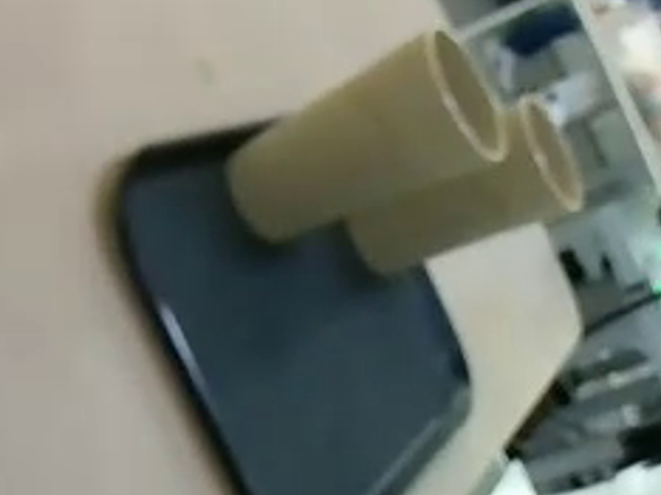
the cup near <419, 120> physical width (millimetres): 73
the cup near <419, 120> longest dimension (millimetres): 169
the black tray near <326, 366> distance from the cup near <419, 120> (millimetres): 183
